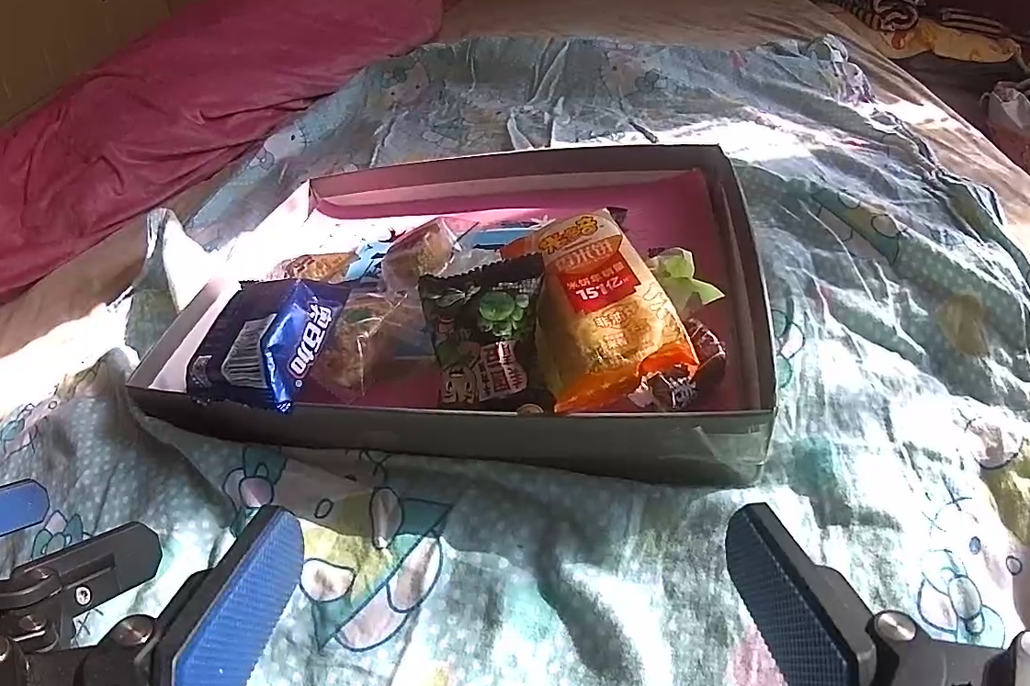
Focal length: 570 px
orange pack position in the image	x=608, y=309
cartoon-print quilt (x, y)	x=891, y=353
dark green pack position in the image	x=488, y=334
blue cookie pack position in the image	x=267, y=345
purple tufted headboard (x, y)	Not found
